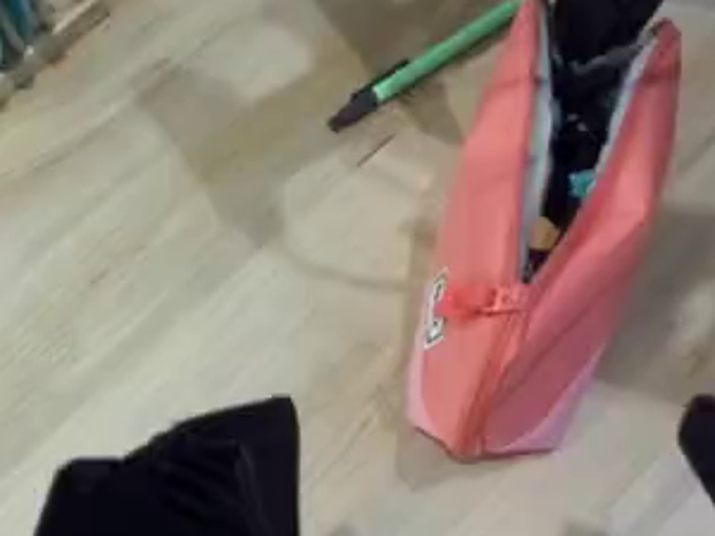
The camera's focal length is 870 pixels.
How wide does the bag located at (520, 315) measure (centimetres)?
My estimate is 9.0 cm.
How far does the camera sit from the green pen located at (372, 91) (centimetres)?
Around 50.8 cm.
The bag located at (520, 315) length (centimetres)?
My estimate is 20.2 cm.
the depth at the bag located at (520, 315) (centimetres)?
I'd say 35.9 cm.
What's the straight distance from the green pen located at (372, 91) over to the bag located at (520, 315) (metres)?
~0.209 m
